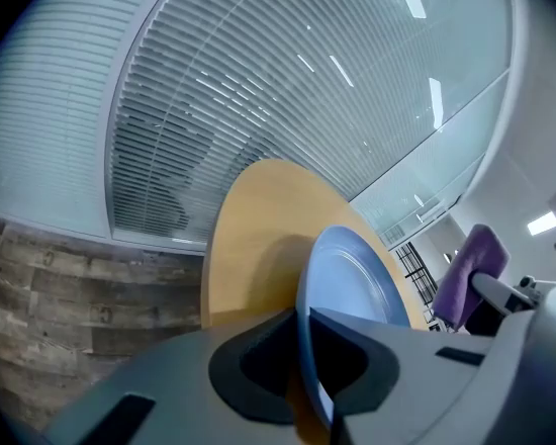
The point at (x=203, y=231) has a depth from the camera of 71 centimetres.
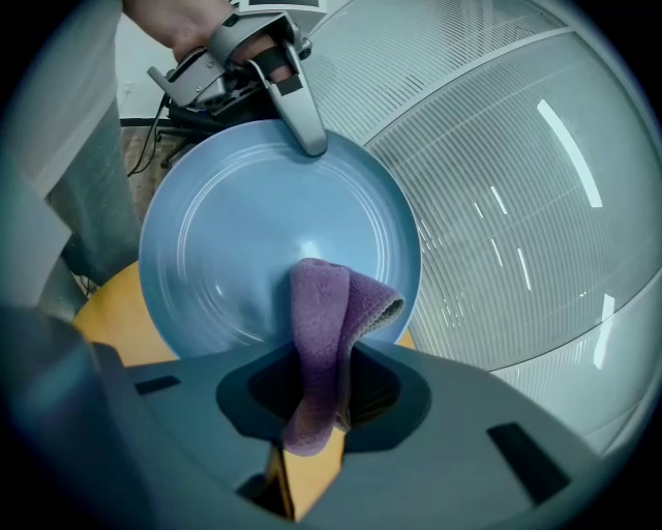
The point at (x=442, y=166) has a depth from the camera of 42 centimetres.
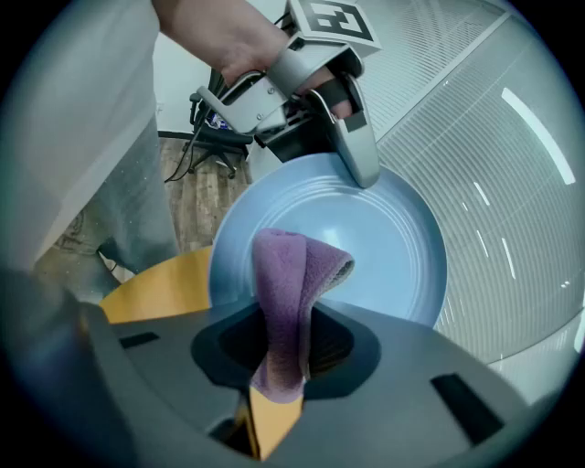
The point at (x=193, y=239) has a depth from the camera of 86 centimetres.
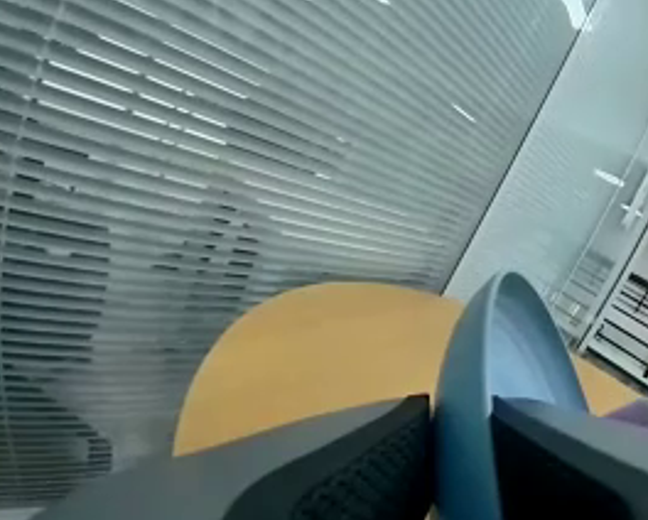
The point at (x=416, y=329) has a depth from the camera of 66 centimetres.
